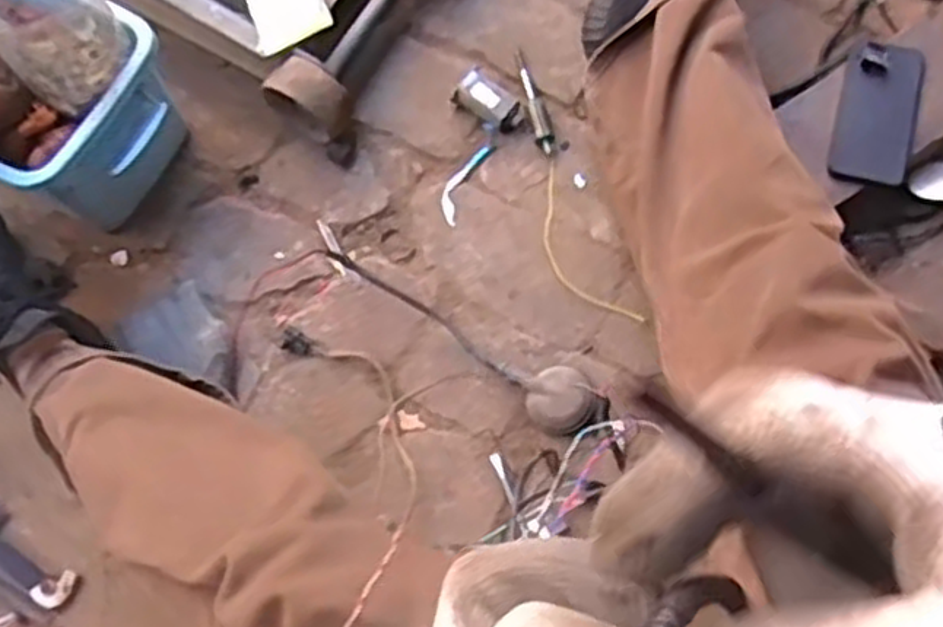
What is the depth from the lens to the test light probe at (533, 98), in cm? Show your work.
Edge pixels: (521, 52), (550, 157)
Physical span across the view ≈ 11.3 cm
Apparent span = sqrt((550 - 521)^2 + (157 - 52)^2) = 109 px
Focal length ≈ 970 px
Depth = focal length * physical span / apparent span = 970 * 11.3 / 109 = 100.6 cm
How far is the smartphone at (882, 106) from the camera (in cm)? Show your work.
Edge pixels: (891, 44), (864, 184)
Physical span across the view ≈ 13.8 cm
Apparent span = sqrt((891 - 864)^2 + (184 - 44)^2) = 143 px
Depth = focal length * physical span / apparent span = 970 * 13.8 / 143 = 93.6 cm
